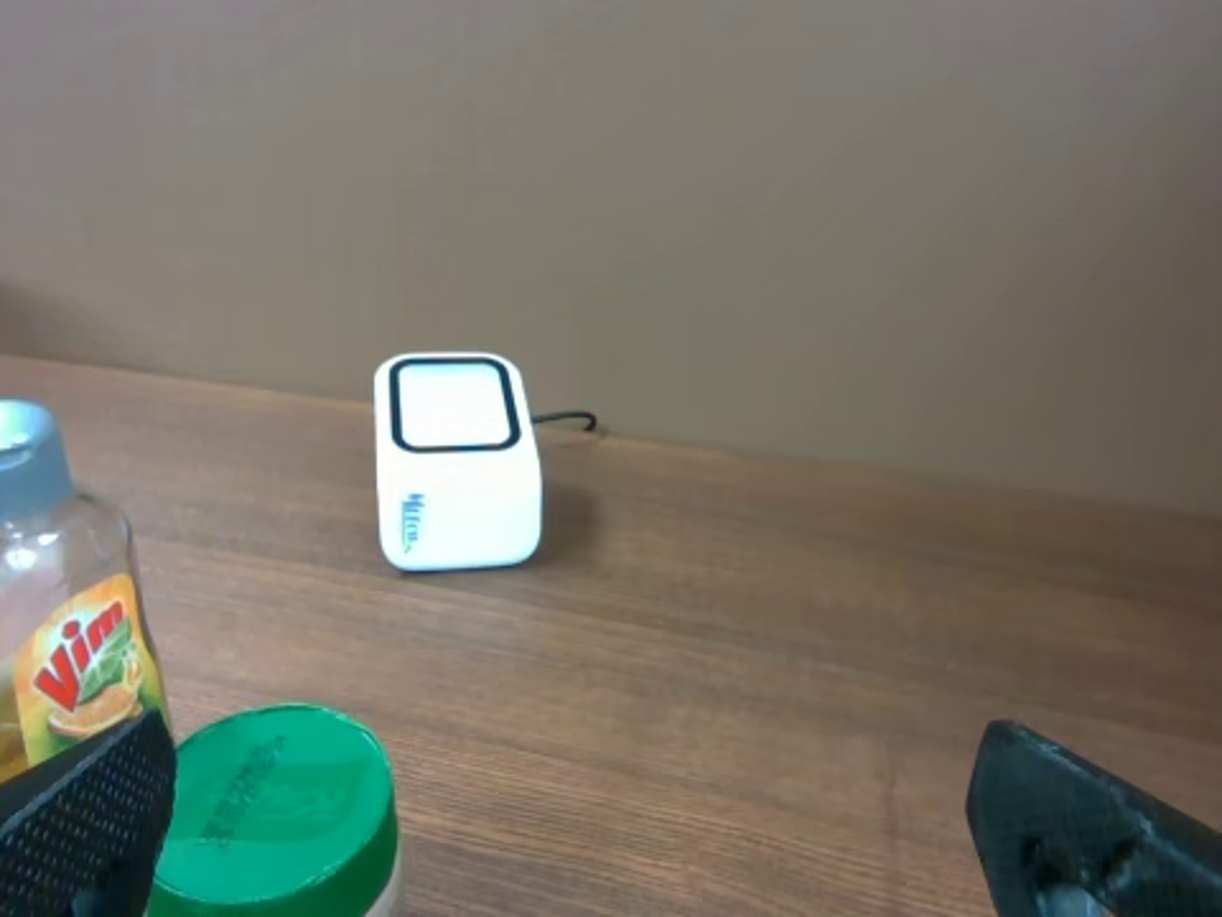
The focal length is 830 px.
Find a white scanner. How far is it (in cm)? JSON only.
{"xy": [459, 459], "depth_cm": 44.8}
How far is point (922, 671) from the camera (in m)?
0.405
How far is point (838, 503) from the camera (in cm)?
56.0
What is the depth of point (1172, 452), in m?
0.565
